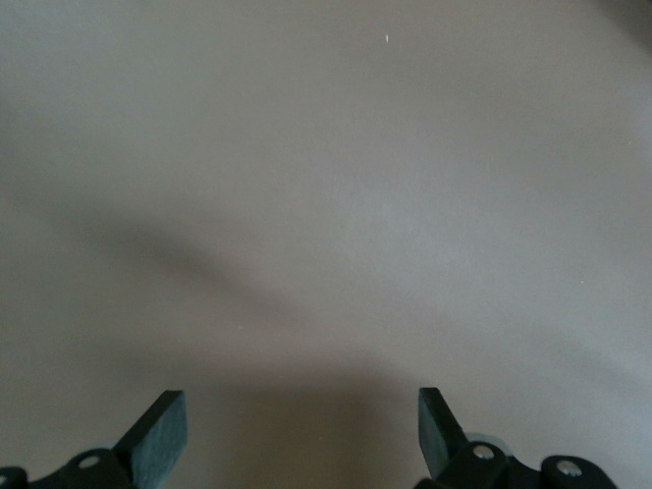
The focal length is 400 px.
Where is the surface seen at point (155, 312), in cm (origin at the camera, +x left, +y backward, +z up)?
(16.2, -36.7, -5.9)

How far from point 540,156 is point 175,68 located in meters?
0.359

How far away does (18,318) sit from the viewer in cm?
35.2

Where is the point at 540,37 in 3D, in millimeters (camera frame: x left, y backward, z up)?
(-207, -383, 207)

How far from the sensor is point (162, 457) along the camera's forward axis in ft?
0.426

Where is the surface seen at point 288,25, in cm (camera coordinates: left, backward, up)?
(3.6, -35.2, 20.0)

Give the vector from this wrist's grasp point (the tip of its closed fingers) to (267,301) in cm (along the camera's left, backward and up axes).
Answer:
(4.9, -21.5, 1.2)

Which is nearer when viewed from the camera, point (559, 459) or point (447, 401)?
point (559, 459)

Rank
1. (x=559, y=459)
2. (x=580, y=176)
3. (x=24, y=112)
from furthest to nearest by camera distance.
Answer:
(x=580, y=176), (x=24, y=112), (x=559, y=459)

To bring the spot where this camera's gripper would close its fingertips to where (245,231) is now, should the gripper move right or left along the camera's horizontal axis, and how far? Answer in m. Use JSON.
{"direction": "left", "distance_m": 0.068}

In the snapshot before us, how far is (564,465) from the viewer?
97 millimetres

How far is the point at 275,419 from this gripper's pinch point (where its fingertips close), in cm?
25.8

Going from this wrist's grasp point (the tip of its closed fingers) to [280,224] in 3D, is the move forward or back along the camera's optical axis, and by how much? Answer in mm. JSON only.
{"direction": "forward", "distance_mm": 208}

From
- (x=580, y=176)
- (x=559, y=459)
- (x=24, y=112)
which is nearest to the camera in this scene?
(x=559, y=459)

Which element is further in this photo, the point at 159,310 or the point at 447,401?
the point at 447,401

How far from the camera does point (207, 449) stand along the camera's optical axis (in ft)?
1.275

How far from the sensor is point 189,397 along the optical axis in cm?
38.0

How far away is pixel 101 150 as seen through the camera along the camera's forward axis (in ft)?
1.129

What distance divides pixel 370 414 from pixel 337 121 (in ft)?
0.964

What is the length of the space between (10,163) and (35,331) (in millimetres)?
150

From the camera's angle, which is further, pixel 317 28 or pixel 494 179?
pixel 494 179

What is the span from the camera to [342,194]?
37.6 cm

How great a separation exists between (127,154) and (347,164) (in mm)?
198

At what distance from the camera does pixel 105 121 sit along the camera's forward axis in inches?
13.46

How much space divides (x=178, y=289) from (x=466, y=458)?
0.318 m

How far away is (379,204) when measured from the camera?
0.382 meters

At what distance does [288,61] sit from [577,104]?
0.291m
